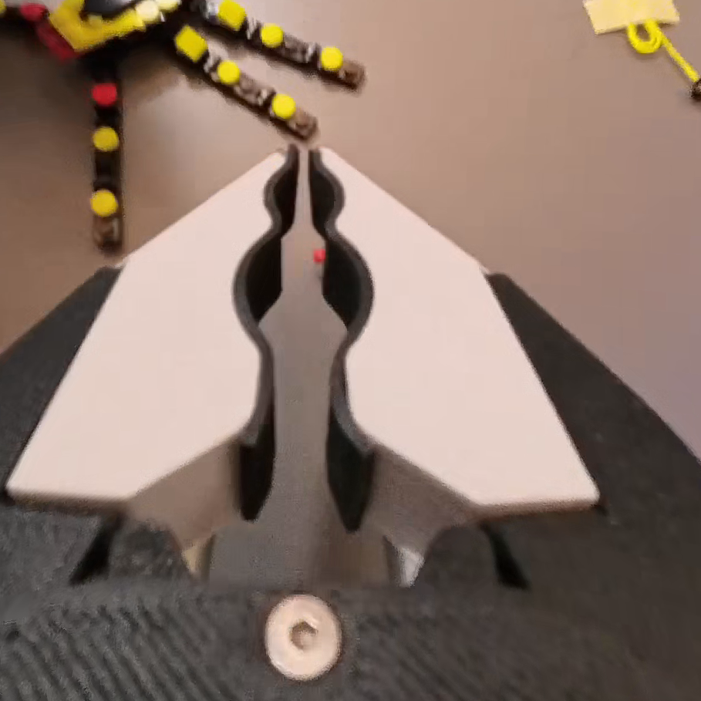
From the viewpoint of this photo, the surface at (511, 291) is 9.4 cm away.
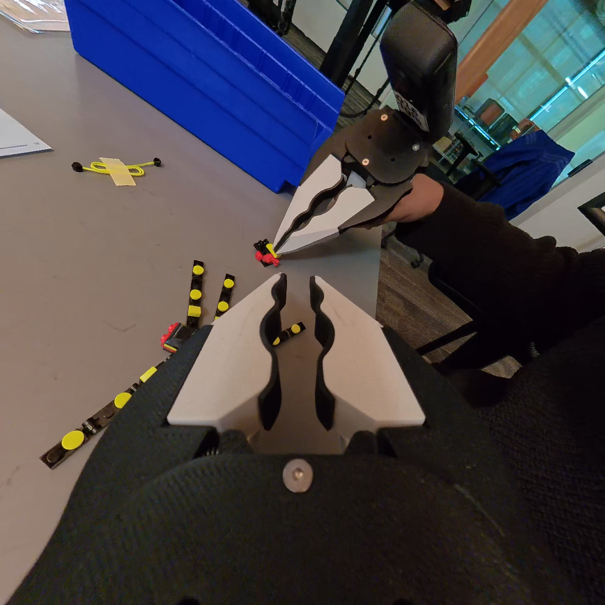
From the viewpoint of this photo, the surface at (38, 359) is 13.5 cm away.
